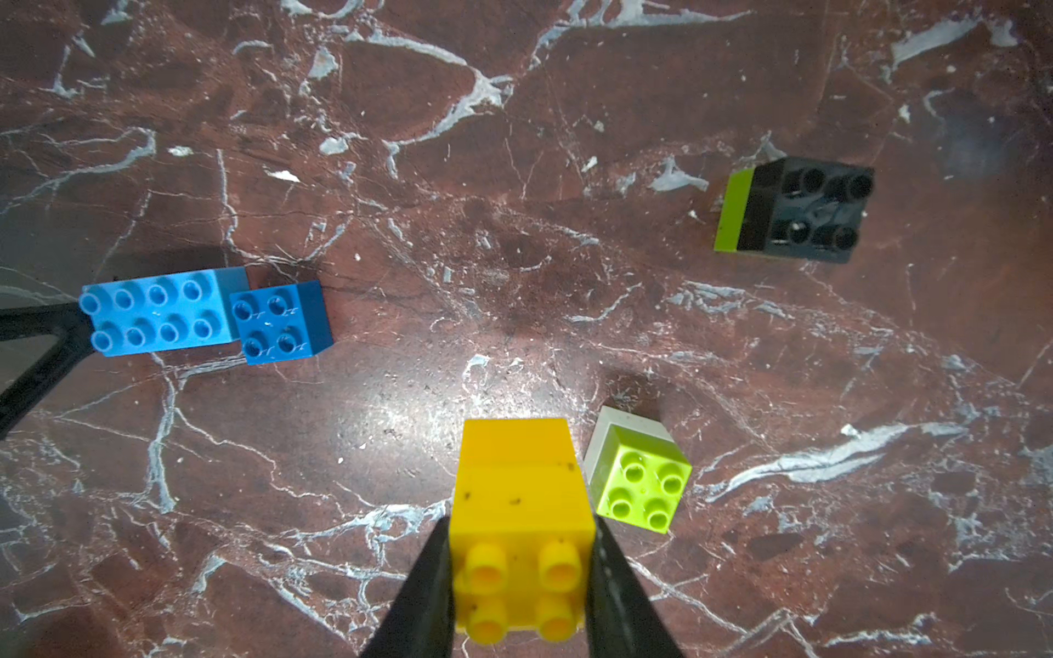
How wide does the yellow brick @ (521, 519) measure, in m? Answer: about 0.031 m
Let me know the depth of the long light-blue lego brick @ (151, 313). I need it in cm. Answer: about 16.6 cm
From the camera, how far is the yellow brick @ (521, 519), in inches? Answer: about 3.2 in
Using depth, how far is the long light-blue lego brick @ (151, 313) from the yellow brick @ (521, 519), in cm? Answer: about 19.1 cm
